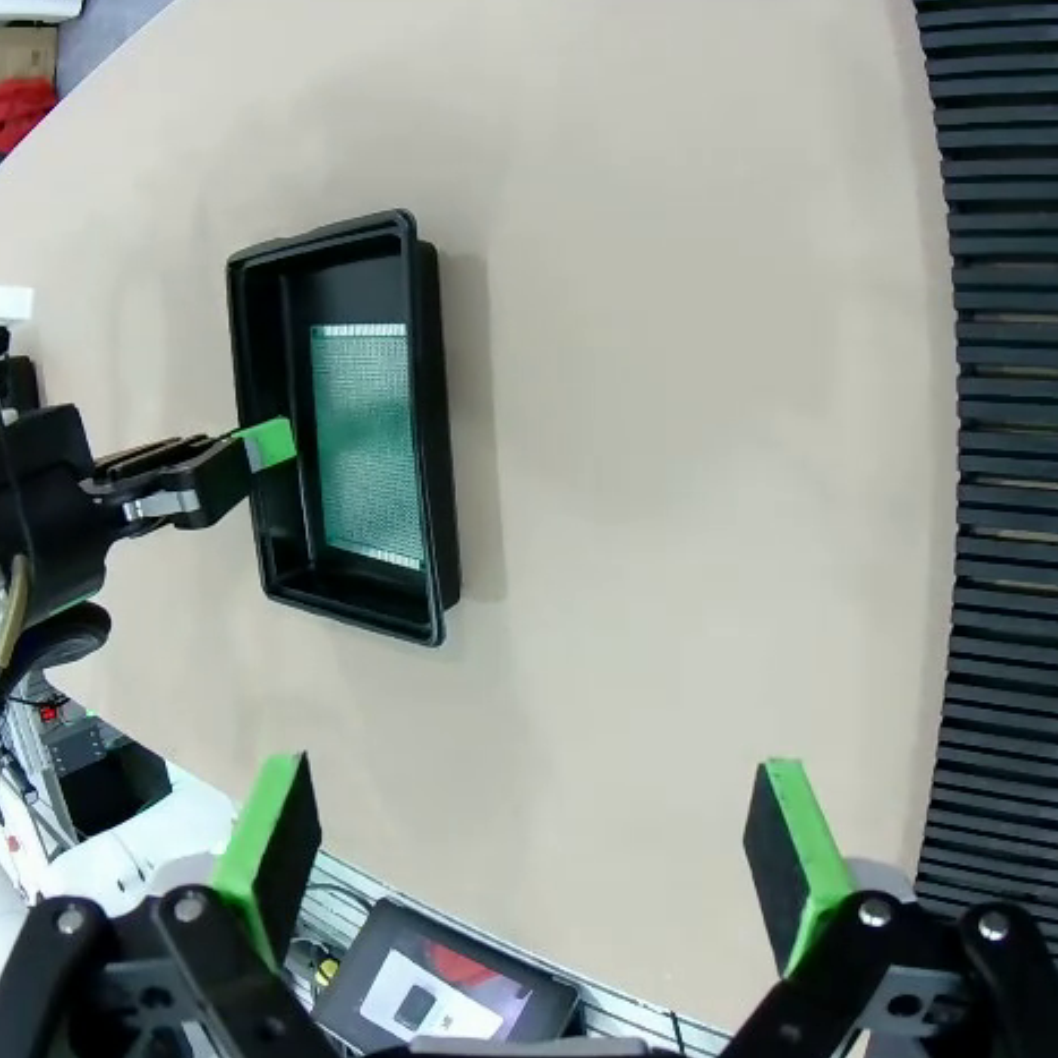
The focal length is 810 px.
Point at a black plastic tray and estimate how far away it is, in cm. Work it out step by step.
Position in the image: (336, 302)
Endpoints: (329, 227), (358, 625)
Apparent size = √((358 - 329)² + (625 - 227)²) = 399 px
Real size ≈ 19.0 cm
Depth = focal length × real size / apparent size = 810 × 19.0 / 399 = 38.6 cm
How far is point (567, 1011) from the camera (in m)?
0.614
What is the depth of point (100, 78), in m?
0.491
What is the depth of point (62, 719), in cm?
183.1
